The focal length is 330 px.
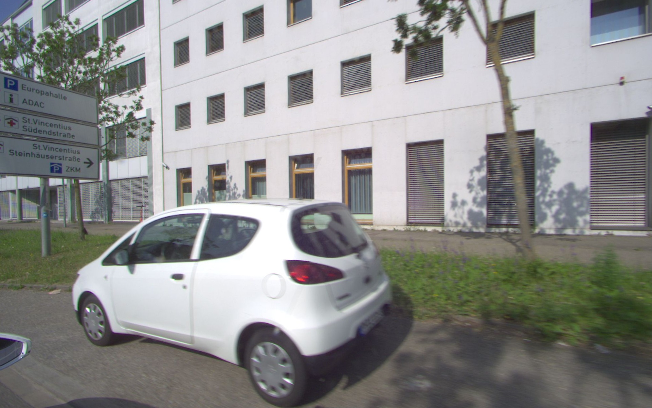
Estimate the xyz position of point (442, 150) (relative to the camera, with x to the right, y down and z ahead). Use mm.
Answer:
(4240, -2102, 12113)

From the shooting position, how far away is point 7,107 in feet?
28.6

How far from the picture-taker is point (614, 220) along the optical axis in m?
9.79

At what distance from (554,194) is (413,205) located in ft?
14.2

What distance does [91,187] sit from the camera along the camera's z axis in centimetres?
2481

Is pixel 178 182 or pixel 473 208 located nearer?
pixel 473 208

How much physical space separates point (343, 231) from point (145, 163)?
21.6 metres

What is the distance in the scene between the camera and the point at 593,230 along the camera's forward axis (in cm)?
950

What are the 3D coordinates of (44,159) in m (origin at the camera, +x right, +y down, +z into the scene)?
(-7.85, -1.34, 9.30)

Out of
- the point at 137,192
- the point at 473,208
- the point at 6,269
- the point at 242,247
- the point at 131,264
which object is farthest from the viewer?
the point at 137,192

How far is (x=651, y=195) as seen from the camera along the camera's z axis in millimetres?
9267

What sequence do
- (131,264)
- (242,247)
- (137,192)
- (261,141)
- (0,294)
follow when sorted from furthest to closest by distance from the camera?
(137,192)
(261,141)
(0,294)
(131,264)
(242,247)

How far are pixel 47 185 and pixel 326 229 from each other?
114 ft

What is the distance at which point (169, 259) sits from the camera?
11.6 ft

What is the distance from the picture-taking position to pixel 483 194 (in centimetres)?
1098

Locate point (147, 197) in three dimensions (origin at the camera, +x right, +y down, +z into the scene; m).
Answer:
(-11.35, -0.77, 21.18)

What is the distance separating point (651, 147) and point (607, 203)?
1.76 metres

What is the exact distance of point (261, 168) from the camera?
664 inches

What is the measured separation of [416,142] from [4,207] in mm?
42693

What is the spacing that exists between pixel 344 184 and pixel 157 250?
423 inches

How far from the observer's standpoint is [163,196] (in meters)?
19.9

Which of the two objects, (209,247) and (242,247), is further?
(209,247)

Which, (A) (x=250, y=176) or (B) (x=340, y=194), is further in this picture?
(A) (x=250, y=176)
